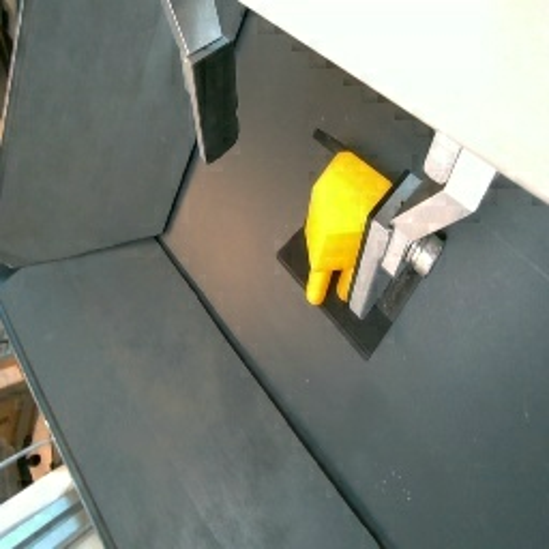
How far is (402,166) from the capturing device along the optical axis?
314 millimetres

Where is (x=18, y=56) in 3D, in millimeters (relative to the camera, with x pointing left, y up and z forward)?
(278, 182, 369)

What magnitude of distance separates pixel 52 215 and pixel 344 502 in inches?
17.89

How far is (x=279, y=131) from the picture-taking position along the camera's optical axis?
0.376m

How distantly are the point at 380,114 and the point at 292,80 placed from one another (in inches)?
4.01

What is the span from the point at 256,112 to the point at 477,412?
1.059ft

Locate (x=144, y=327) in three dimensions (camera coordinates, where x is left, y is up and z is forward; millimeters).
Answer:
(161, -51, 436)

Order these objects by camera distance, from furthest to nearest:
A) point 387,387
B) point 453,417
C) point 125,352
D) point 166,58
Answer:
point 125,352 → point 166,58 → point 387,387 → point 453,417

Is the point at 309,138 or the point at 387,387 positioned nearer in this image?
the point at 387,387

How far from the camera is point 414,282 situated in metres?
0.309

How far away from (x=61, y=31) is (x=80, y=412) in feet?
1.076

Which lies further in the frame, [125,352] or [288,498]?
[125,352]

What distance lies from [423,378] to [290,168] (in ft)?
0.696

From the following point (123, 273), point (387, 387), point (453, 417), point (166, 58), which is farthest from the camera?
point (123, 273)

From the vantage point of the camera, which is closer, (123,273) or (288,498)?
(288,498)

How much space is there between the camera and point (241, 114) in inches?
15.75

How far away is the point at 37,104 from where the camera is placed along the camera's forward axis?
0.392 metres

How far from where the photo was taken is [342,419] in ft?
1.197

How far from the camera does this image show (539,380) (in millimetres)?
273

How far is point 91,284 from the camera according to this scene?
0.460 m

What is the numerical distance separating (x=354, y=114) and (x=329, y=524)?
1.046ft

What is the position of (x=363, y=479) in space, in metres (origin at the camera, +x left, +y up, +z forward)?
(-0.102, -0.165, 0.357)

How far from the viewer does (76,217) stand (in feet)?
1.486
